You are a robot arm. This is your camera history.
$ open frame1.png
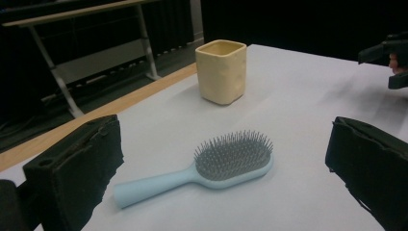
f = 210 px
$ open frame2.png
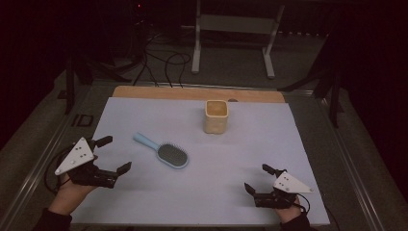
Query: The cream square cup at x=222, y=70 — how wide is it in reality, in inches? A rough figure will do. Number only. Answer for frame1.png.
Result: 4
